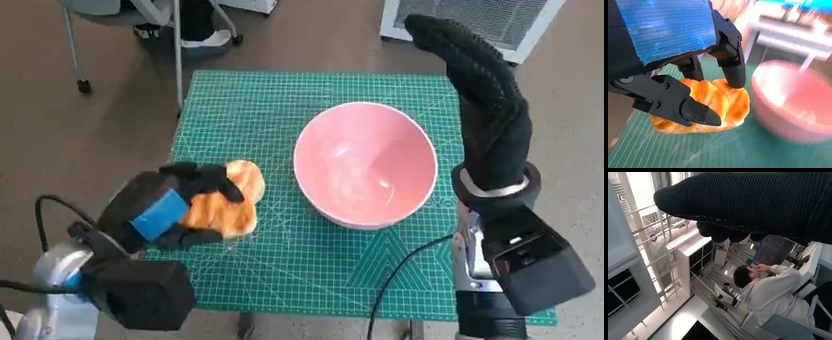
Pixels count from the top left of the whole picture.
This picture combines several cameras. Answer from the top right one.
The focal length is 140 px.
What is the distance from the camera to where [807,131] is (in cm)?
21.0

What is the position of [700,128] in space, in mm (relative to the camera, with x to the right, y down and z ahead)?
(-19, 42, 132)

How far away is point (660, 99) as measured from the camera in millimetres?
79

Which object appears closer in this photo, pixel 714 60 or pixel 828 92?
pixel 828 92

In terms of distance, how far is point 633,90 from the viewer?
6.7cm

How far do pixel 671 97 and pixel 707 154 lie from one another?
7.18 inches

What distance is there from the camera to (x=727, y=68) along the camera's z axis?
0.433 feet

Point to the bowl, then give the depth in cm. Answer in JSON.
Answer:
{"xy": [790, 101], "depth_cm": 35.0}

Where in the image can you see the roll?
(723, 101)

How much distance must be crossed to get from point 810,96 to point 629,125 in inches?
15.21

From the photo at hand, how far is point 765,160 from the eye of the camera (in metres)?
0.242

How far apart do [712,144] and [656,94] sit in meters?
0.199

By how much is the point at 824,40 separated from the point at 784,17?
297 millimetres

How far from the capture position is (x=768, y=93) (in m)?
0.347

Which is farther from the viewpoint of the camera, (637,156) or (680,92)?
(637,156)

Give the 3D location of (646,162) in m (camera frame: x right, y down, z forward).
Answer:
(-0.110, 0.117, 0.205)

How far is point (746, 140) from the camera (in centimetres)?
26.7

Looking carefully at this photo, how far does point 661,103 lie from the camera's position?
80mm

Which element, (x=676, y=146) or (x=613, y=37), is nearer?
(x=613, y=37)
